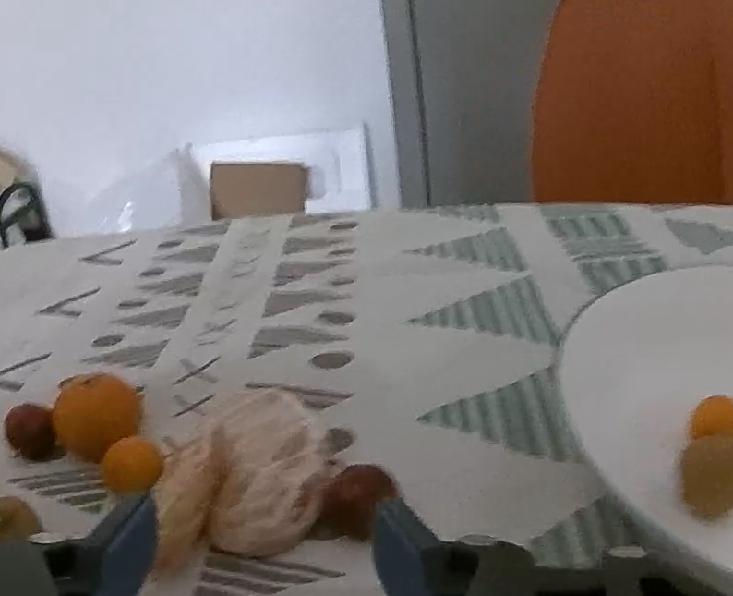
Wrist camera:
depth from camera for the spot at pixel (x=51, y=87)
About 1.69 metres
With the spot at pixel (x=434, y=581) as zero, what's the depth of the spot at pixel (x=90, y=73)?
About 1.59 metres
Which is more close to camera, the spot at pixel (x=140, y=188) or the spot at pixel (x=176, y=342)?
The spot at pixel (x=176, y=342)
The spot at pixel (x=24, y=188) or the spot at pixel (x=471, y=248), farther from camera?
The spot at pixel (x=24, y=188)
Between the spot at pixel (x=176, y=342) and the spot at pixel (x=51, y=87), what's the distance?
About 1.66 metres
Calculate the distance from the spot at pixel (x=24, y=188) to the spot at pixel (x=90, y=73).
About 0.38 metres
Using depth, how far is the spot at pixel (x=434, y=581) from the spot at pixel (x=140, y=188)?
About 1.66 metres
